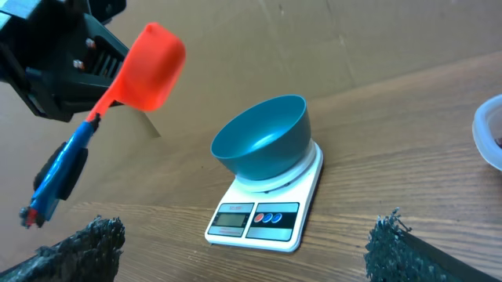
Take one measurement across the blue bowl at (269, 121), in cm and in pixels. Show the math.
Actual size ≈ 13.5 cm
Edge pixels: (226, 166), (306, 113)
Apparent size = √((306 − 226)² + (166 − 113)²) = 96 px
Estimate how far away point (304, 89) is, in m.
0.650
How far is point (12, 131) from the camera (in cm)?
75.8
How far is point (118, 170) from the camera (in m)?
0.955
